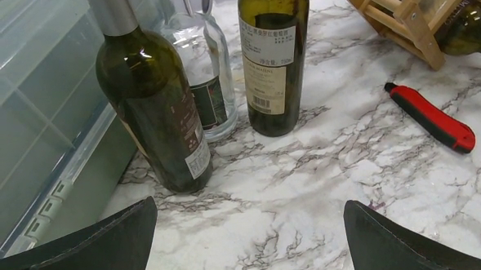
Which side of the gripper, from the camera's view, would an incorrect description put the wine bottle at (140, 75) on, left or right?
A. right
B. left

A

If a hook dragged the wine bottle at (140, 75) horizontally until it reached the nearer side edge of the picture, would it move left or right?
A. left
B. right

A

